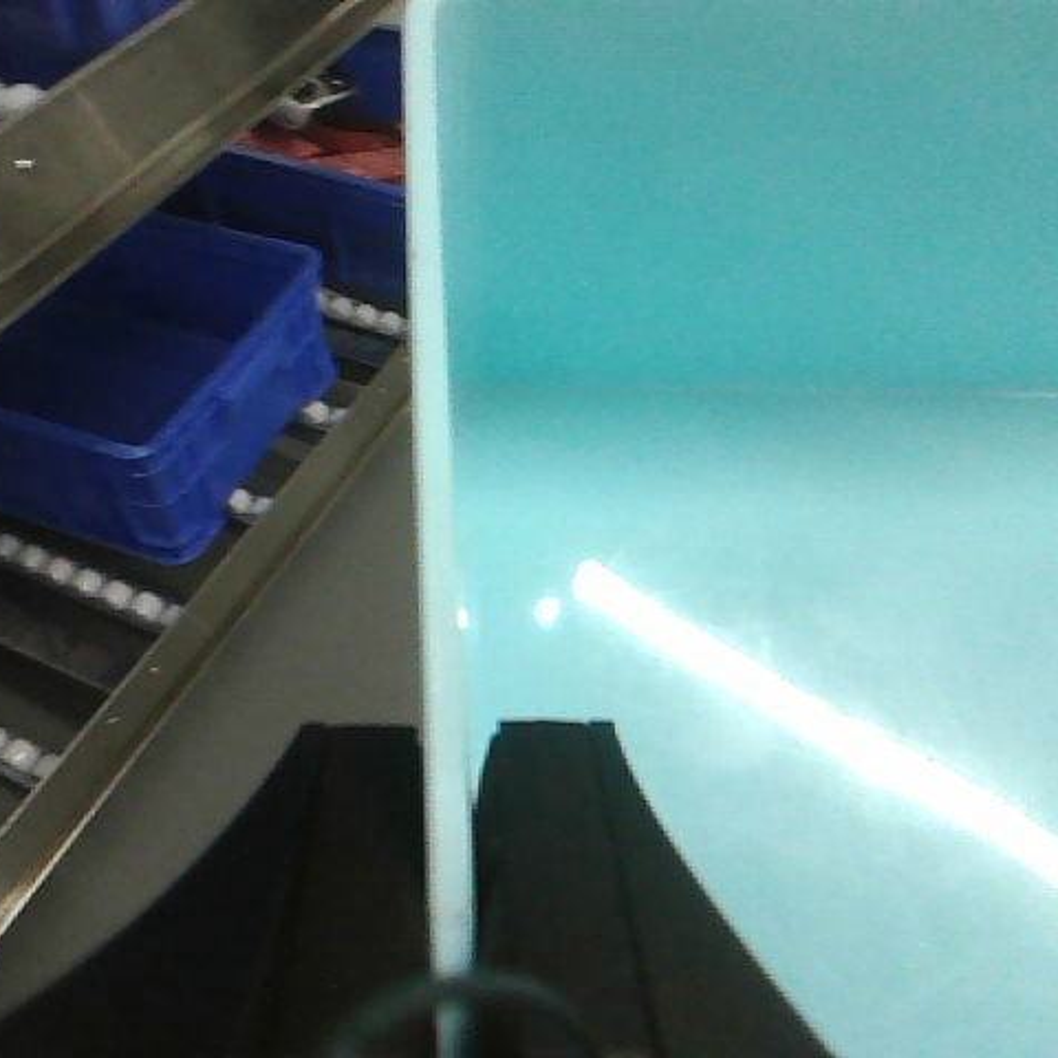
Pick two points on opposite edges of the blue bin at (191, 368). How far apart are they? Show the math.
True span ≈ 40.9 cm
Edges: (13, 514), (319, 265)
Span in pixels = √((319 - 13)² + (514 - 265)²) = 395 px
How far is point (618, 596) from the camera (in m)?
0.222
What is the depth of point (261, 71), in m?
0.763
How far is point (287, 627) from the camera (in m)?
1.217
